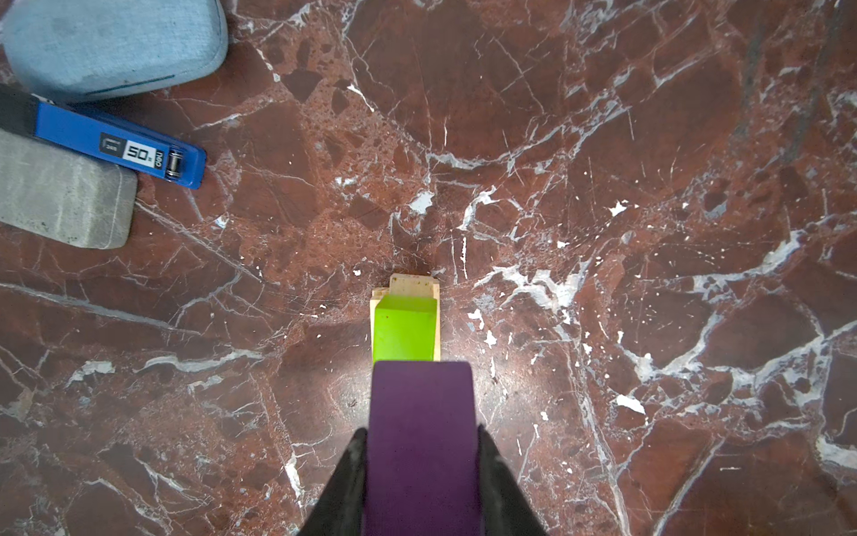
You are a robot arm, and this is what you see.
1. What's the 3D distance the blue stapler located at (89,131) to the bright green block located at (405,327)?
Looks like 262 mm.
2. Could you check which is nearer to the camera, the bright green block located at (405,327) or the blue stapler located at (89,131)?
Looks like the bright green block.
